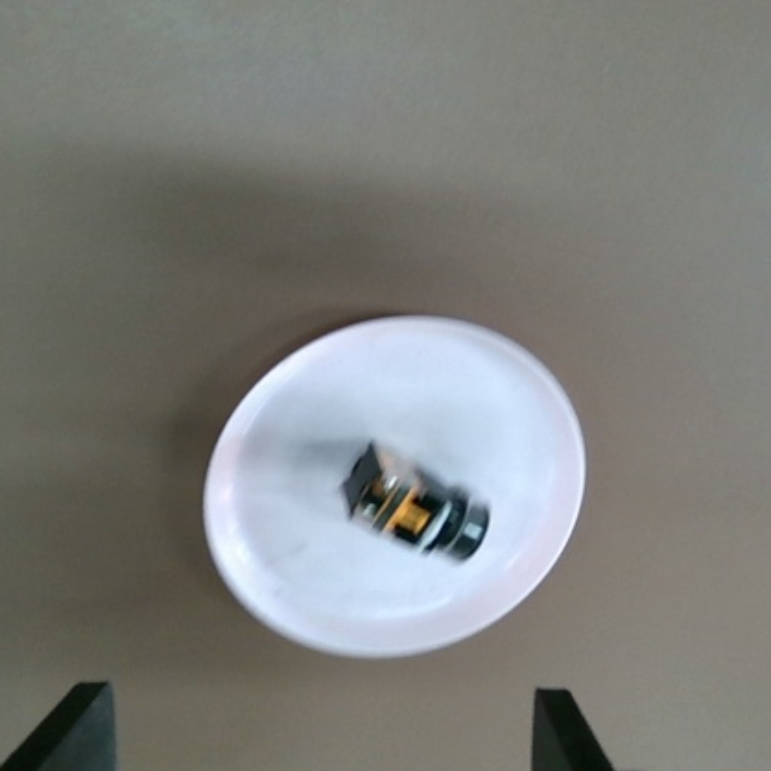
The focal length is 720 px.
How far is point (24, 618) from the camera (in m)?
0.37
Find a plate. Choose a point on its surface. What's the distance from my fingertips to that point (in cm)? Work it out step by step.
Where the fingertips would meet: at (330, 705), depth ≈ 16.4 cm
Plate: at (443, 391), depth ≈ 34.5 cm
Forward = object depth - fingertip depth = 34.5 - 16.4 = 18.1 cm
Right of the fingertips ≈ 4.3 cm
Down from the fingertips ≈ -8.6 cm
Distance = sqrt(forward^2 + right^2 + down^2) = sqrt(18.1^2 + 4.3^2 + (-8.6)^2) = 20.5 cm
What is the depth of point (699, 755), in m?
0.49
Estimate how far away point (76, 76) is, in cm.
26.9
